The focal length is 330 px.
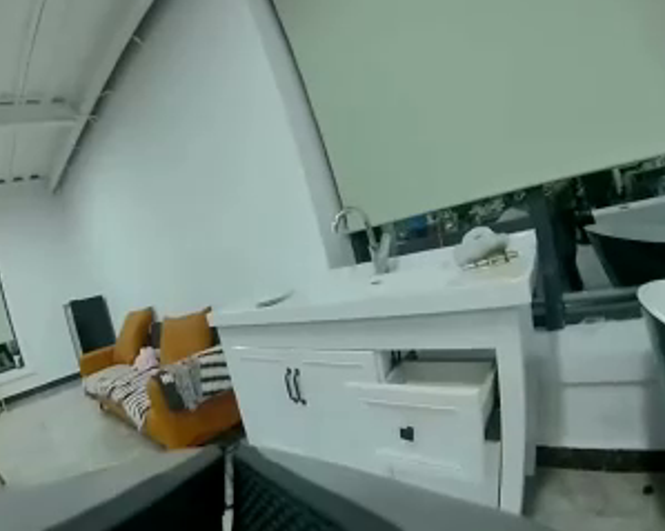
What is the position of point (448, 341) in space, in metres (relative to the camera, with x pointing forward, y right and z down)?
(0.762, 0.262, 0.164)

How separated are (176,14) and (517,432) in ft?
8.503

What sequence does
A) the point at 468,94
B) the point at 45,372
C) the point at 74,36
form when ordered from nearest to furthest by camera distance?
the point at 468,94, the point at 74,36, the point at 45,372

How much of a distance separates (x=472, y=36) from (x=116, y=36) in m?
2.267

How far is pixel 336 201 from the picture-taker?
5.281 feet

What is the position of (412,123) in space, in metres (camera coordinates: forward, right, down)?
(1.360, 0.339, -0.569)

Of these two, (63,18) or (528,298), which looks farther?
(63,18)

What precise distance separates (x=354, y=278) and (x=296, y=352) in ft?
1.355

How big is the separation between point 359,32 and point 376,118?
1.325 feet

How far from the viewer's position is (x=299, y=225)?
5.028 feet

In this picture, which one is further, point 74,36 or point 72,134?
point 72,134

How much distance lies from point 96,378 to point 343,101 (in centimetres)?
251.0

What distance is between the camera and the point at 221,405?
4.928ft

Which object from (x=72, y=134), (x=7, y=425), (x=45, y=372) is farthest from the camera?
(x=45, y=372)

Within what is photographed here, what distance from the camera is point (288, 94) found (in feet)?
4.907

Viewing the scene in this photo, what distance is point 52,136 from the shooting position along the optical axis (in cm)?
290.9

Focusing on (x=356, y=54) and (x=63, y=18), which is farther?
(x=63, y=18)

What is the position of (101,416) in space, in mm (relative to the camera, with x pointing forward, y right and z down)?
(2239, -1909, 1320)

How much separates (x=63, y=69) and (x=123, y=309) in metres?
2.429

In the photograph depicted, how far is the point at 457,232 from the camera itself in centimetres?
146.8

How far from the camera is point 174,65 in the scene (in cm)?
182.0

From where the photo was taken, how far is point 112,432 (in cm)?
194.2

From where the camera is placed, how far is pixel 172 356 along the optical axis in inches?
76.54
